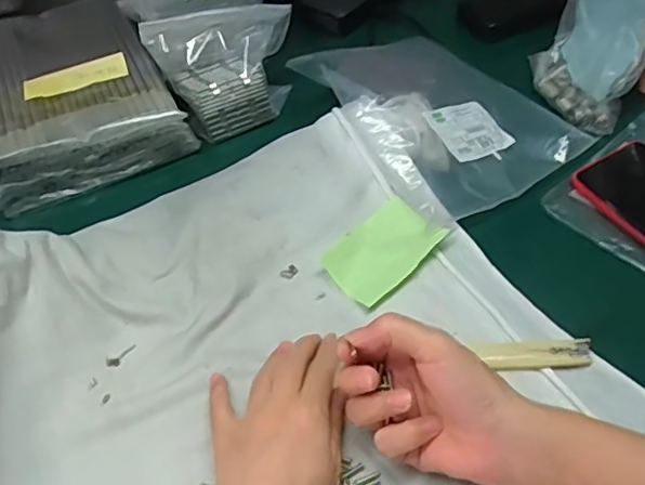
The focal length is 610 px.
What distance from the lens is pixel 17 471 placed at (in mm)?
395

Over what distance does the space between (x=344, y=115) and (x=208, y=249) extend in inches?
6.81

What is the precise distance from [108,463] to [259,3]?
44.3 cm

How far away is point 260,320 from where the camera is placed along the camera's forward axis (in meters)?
0.474

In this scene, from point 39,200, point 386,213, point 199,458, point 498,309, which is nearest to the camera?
point 199,458

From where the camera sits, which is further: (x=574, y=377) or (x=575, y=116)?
(x=575, y=116)

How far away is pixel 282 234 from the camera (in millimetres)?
515

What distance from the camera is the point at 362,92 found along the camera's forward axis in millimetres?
562

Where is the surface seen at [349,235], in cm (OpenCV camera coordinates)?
(2.2, -0.6, 51.4)

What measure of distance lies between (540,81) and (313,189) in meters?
0.286

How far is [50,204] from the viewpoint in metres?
0.581

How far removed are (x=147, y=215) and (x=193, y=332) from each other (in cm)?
12.6

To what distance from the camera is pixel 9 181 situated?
53.7cm

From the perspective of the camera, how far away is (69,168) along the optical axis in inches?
22.06

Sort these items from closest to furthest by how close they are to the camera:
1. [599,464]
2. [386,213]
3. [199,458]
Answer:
[599,464], [199,458], [386,213]

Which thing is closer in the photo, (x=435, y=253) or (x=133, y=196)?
(x=435, y=253)

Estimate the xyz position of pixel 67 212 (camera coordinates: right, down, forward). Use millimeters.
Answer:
(-248, -29, 593)

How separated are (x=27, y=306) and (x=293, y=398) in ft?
0.705

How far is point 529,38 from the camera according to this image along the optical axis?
686 millimetres

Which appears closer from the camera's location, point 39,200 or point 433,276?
point 433,276

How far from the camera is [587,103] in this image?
592mm

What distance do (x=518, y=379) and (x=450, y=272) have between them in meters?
0.102

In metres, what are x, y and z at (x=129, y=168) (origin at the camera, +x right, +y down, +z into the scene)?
(-0.187, -0.072, 0.589)
